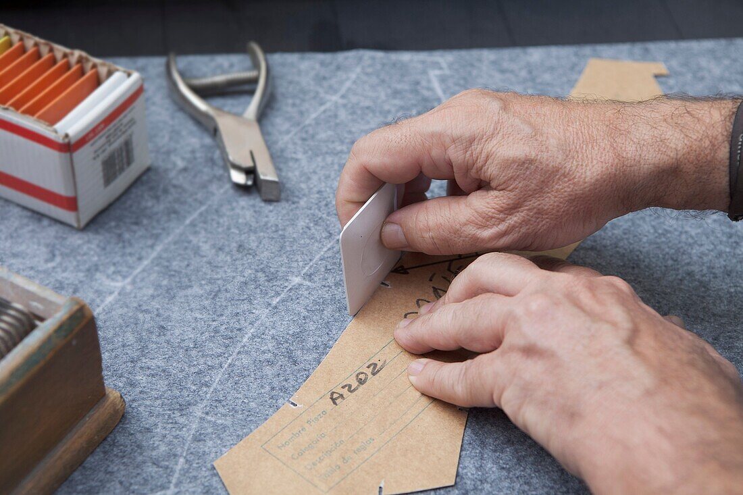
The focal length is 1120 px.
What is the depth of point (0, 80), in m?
0.656
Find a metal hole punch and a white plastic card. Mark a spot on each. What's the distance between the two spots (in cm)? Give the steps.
Metal hole punch: pixel (229, 125), depth ≈ 72.6 cm
White plastic card: pixel (368, 249), depth ≈ 62.2 cm
Difference across the image ≈ 12.1 cm
Depth difference = 72.6 − 62.2 = 10.4 cm
Total distance = √(difference across the image² + depth difference²) = √(12.1² + 10.4²) = 16.0 cm
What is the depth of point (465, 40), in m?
0.872
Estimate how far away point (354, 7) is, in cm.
90.5
